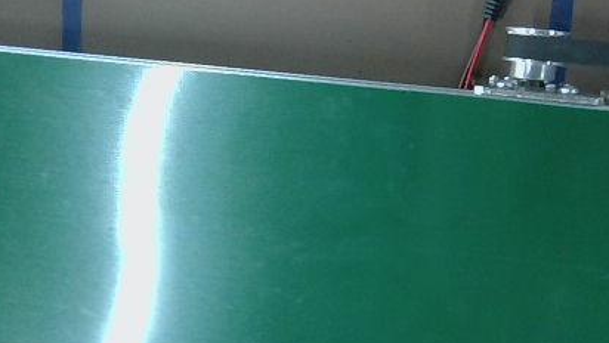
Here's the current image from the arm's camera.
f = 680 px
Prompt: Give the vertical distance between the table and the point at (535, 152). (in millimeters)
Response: 70

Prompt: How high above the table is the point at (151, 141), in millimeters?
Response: 68

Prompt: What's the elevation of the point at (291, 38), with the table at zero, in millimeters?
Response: 0

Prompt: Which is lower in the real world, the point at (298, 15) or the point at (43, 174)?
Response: point at (298, 15)

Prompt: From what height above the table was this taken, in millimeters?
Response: 336

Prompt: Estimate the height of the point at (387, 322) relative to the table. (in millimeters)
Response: 71

